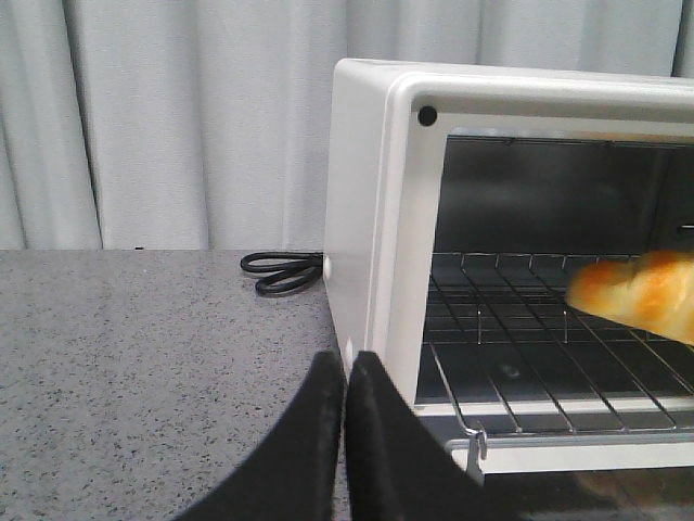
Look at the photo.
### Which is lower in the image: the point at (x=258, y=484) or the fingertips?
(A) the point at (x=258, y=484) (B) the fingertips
A

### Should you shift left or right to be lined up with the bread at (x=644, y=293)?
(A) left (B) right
B

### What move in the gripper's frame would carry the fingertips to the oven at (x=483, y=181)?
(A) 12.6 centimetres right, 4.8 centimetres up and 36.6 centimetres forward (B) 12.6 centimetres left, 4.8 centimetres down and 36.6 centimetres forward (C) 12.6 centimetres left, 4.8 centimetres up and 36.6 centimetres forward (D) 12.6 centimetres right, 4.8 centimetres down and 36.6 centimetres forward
D

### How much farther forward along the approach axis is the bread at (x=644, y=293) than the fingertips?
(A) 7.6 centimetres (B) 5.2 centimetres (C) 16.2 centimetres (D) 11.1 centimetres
C

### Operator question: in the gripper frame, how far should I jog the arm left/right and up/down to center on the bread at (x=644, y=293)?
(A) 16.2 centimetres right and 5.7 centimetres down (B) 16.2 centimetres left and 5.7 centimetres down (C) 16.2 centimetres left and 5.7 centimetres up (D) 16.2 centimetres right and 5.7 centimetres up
A

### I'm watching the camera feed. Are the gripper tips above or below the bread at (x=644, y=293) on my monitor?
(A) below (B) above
A

